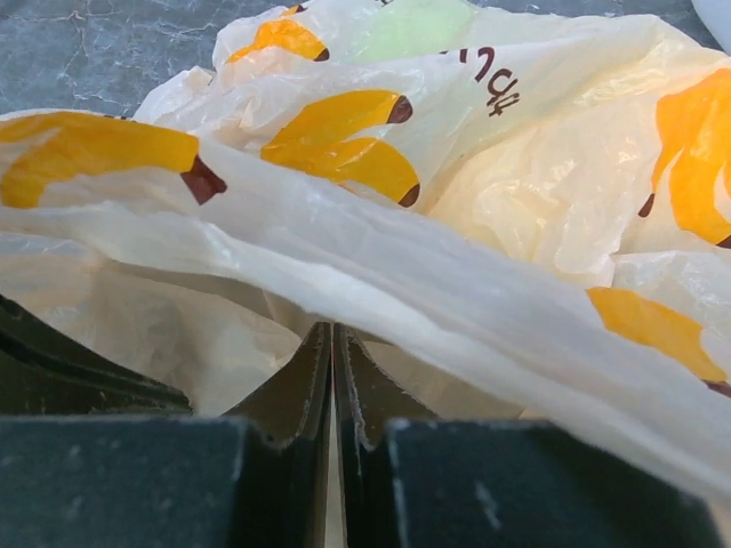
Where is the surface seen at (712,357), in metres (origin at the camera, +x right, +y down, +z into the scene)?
(0.084, 0.020, 0.124)

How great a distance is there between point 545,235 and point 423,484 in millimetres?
135

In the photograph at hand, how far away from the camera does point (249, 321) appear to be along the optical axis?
0.521 feet

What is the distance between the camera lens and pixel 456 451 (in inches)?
1.27

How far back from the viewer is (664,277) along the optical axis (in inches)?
5.50

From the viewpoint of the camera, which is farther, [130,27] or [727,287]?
[130,27]

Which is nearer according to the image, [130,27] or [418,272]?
[418,272]

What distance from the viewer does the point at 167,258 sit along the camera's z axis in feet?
0.353

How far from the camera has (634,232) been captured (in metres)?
0.152

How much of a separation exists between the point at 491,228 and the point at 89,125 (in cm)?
11.5

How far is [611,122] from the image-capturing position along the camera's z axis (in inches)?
6.15

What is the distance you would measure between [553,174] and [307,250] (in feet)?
0.295

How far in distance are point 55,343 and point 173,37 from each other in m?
0.241

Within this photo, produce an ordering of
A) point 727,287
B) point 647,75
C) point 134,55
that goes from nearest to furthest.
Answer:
point 727,287 < point 647,75 < point 134,55

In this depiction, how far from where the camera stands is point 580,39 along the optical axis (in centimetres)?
15.2

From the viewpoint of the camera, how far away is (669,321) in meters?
0.130

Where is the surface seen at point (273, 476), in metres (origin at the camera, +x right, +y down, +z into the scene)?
(-0.008, 0.018, 0.042)

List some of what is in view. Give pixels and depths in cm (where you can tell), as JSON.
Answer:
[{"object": "green pear", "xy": [415, 25], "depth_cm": 17.4}, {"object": "plastic bag", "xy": [495, 285]}]
